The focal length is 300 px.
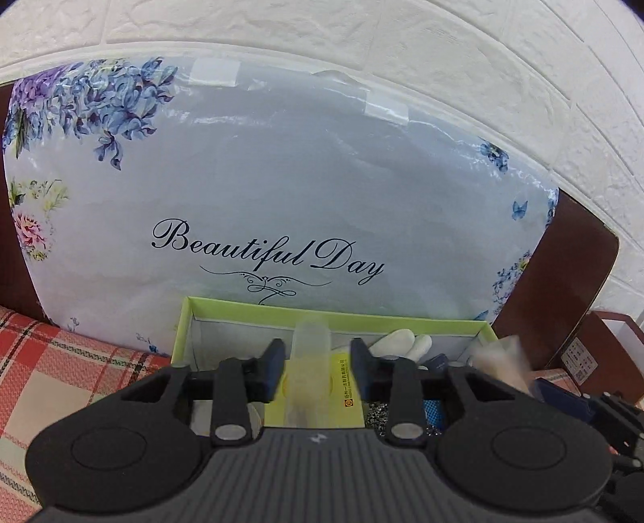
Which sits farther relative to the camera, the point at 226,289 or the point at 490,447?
the point at 226,289

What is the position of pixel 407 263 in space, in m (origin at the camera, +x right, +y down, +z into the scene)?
(0.069, -0.007, 0.224)

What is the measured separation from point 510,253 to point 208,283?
0.853 feet

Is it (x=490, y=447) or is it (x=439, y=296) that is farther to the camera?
(x=439, y=296)

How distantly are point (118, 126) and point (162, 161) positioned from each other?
4.1cm

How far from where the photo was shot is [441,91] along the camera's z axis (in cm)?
17.4

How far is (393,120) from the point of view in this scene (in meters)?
0.165

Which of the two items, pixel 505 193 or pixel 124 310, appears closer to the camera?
pixel 505 193

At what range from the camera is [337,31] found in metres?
0.148

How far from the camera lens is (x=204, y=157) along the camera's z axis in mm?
165

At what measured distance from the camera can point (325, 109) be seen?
15.8 cm

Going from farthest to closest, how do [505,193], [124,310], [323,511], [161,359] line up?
[161,359] > [124,310] > [505,193] > [323,511]

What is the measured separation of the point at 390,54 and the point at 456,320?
0.230 meters

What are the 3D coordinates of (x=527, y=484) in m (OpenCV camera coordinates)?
(0.040, 0.041, 0.035)

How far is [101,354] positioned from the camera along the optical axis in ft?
0.752

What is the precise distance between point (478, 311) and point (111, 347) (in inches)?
14.55

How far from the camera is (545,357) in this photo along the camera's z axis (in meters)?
0.349

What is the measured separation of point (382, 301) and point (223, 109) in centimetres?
18.7

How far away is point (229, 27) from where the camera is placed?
0.454 ft

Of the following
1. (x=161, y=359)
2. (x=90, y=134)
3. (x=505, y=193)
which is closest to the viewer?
(x=90, y=134)

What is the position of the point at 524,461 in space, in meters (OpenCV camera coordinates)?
(0.043, 0.039, 0.041)

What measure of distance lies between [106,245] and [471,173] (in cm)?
27.9

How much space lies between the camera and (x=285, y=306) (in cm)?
23.8
